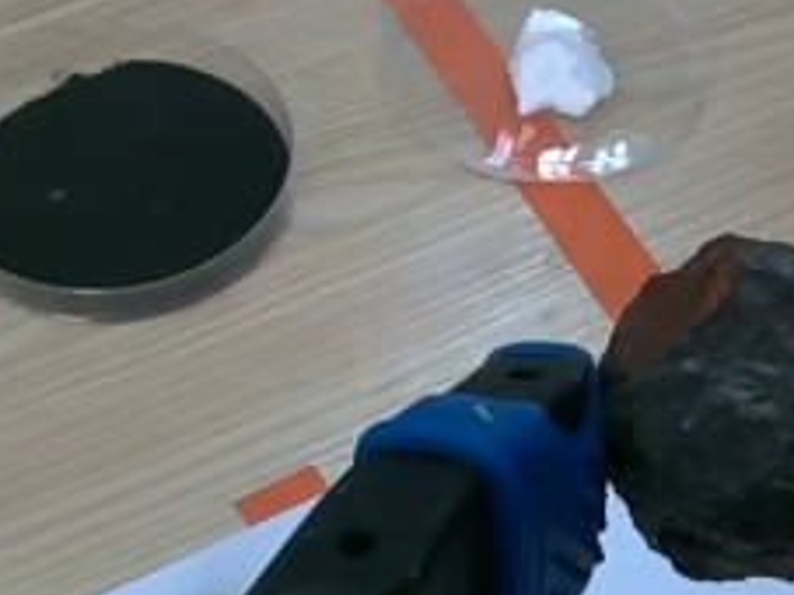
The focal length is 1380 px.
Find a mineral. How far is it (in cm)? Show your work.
Position in the image: (722, 404)
Opposite edges: (727, 236), (727, 579)
Size in the image = 579 - 236 = 343 px
Real size ~ 3.4 cm
Depth = focal length * real size / size in the image = 1380 * 3.4 / 343 = 13.7 cm
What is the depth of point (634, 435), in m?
0.131
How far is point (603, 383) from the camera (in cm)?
13.5
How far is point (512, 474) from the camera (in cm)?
11.2
